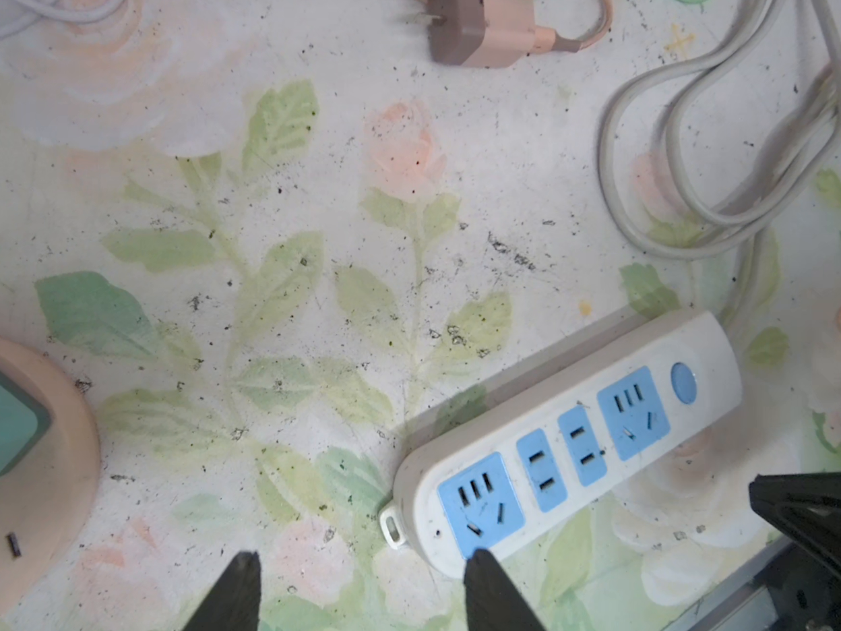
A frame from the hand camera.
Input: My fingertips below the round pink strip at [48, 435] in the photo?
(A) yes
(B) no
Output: (A)
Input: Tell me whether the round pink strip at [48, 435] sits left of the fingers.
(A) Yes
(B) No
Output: (A)
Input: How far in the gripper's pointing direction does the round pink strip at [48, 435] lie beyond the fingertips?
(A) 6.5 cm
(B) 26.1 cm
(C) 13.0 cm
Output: (A)
